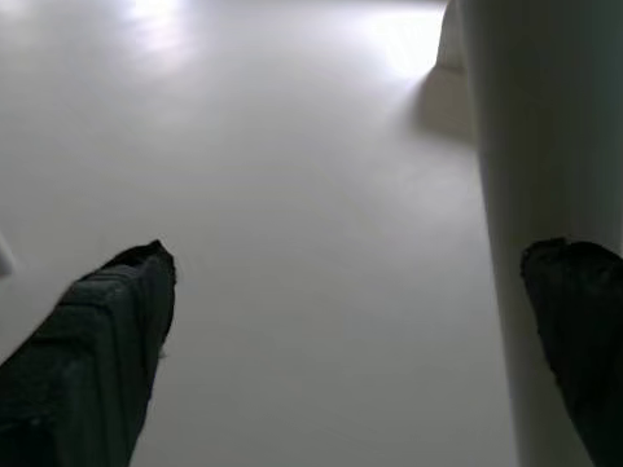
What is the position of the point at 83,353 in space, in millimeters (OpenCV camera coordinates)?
(-29, 15, 66)

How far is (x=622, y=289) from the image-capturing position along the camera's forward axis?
79mm

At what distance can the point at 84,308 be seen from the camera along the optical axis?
0.075 m

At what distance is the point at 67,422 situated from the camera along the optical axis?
0.210 ft

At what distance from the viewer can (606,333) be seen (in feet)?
0.257

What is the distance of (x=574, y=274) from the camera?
8.6cm

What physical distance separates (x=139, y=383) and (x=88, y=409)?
0.017 metres

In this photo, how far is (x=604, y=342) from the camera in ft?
0.258

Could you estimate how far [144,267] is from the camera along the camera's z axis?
0.306ft

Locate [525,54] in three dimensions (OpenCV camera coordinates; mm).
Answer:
(33, -27, 79)

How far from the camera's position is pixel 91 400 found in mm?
69

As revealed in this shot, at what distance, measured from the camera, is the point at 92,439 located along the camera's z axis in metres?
0.070

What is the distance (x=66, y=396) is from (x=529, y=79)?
0.080 meters

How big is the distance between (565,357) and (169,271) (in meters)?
0.074

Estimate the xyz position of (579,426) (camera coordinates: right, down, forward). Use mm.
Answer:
(42, 30, 84)
